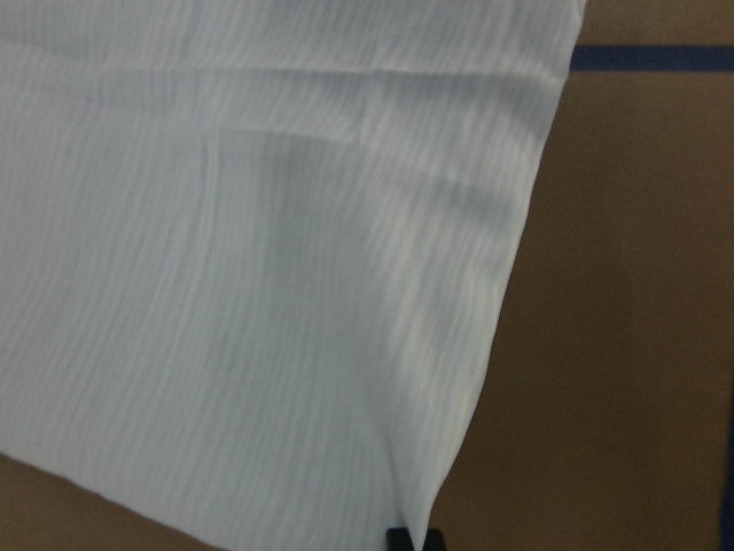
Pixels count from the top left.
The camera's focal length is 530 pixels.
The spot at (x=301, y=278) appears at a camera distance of 21.6 centimetres.
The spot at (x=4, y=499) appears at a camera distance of 24.4 centimetres.
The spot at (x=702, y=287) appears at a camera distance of 19.2 centimetres.
